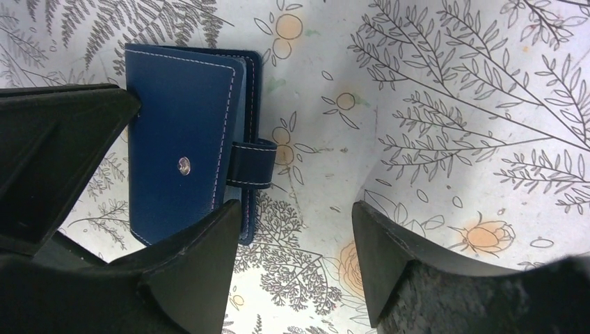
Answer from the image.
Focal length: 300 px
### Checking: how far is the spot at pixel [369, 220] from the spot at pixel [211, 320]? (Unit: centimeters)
About 6.7 centimeters.

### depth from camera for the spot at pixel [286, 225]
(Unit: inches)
About 6.6 inches.

